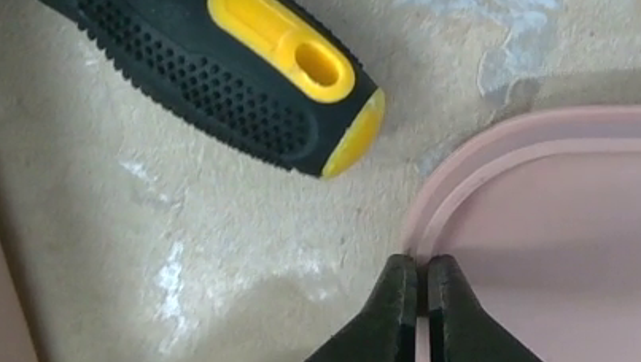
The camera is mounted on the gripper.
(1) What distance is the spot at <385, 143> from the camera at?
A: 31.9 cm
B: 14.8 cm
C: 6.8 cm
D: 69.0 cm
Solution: B
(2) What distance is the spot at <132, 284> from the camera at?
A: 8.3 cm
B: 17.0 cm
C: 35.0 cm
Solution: B
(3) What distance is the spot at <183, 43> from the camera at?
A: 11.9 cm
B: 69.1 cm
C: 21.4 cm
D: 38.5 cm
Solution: A
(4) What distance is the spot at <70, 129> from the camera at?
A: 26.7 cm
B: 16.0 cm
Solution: B
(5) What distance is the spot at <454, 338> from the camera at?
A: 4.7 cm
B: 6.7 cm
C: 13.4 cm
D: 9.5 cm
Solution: D
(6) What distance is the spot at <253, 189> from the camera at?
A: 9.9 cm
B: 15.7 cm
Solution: B
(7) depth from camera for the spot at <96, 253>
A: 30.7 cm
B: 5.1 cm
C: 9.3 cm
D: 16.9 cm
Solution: D
